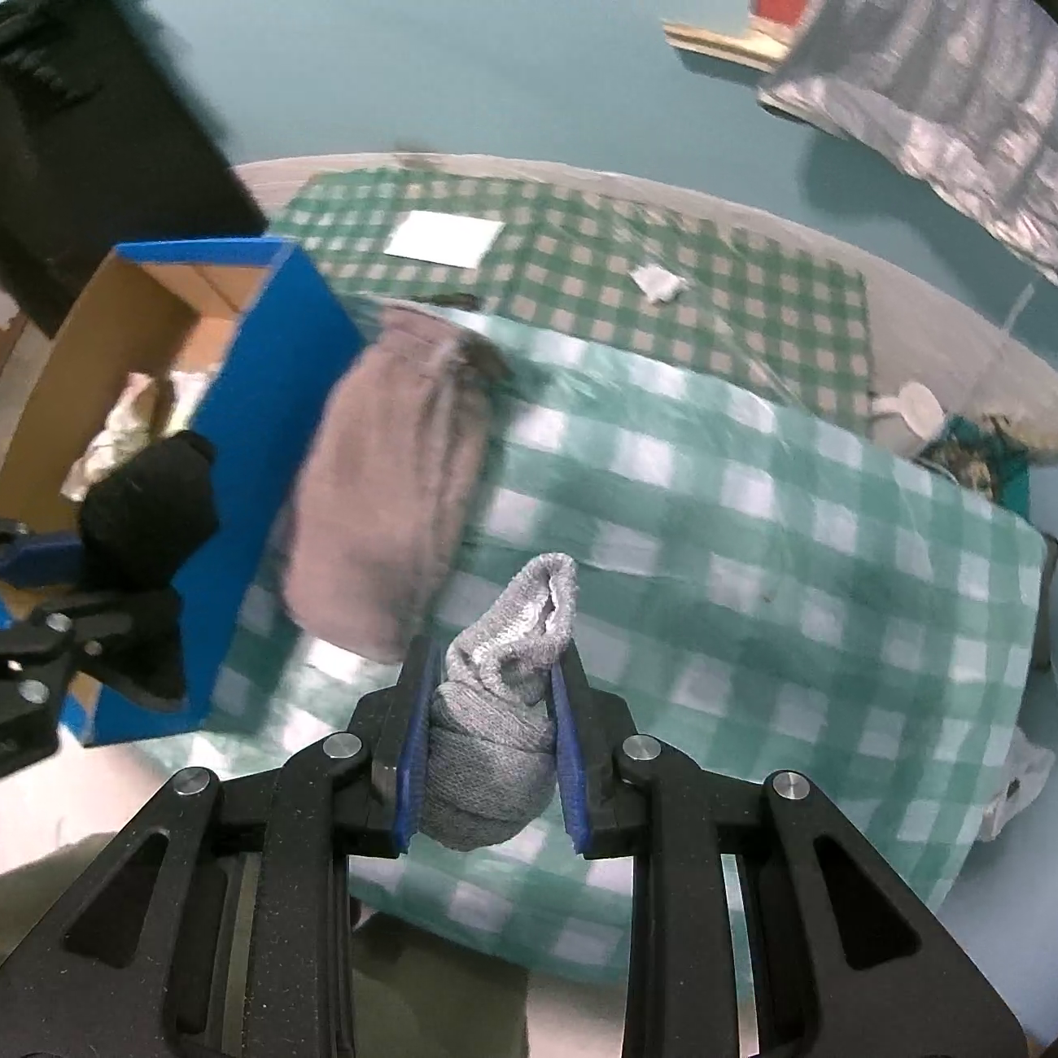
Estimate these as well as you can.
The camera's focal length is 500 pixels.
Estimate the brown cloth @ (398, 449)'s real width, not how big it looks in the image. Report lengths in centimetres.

9.4 centimetres

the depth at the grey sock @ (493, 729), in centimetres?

9.6 centimetres

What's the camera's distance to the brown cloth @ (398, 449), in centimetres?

27.0 centimetres

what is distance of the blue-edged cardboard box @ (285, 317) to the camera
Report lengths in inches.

9.9 inches

